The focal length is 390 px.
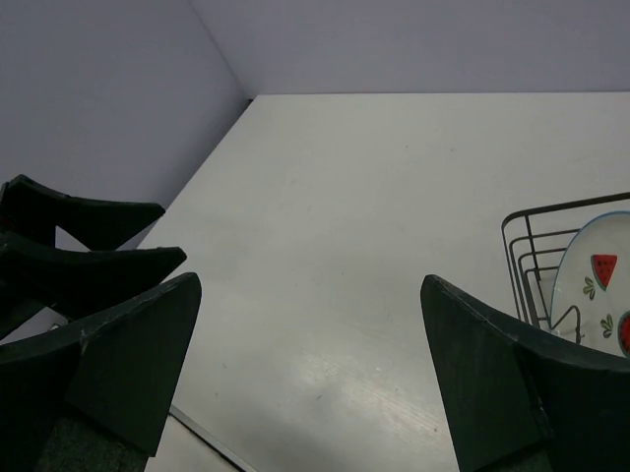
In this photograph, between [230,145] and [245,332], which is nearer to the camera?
[245,332]

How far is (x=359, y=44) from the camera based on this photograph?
2.446 ft

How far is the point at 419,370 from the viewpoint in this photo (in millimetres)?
452

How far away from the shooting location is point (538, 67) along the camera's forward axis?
0.611m

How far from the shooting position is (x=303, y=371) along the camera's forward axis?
513 mm

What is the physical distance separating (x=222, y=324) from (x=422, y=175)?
0.401 m

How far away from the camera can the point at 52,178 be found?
28.79 inches

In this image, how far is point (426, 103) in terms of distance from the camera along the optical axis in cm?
72.5

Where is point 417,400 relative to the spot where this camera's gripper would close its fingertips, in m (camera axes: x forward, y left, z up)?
(0.287, -0.113, -0.171)

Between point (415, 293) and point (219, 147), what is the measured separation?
2.084 ft

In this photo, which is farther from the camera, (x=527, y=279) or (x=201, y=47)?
(x=201, y=47)

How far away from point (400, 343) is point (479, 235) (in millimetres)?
184

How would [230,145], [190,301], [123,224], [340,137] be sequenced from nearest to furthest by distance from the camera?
[190,301] → [123,224] → [340,137] → [230,145]

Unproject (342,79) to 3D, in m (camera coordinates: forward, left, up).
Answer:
(0.844, -0.040, 0.338)

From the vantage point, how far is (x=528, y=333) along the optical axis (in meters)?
0.087

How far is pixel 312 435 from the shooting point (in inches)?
18.17

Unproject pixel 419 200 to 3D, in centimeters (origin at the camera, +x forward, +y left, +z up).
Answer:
(60.1, -14.9, 5.1)

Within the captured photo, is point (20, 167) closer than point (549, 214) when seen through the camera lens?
No

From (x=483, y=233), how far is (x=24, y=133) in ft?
2.594

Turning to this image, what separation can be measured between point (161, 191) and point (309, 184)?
410 millimetres

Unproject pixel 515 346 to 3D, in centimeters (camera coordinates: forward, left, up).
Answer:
(7.9, -3.9, -2.3)

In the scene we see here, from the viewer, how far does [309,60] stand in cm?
84.7

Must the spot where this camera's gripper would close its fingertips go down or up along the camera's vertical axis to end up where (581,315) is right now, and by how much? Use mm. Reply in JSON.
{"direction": "down", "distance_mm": 60}

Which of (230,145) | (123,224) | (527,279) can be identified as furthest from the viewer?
(230,145)

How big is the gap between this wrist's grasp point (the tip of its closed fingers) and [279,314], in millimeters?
450

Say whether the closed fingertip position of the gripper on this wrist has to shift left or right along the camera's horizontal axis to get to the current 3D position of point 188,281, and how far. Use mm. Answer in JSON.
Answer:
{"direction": "left", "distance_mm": 43}

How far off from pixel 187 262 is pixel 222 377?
0.261 meters
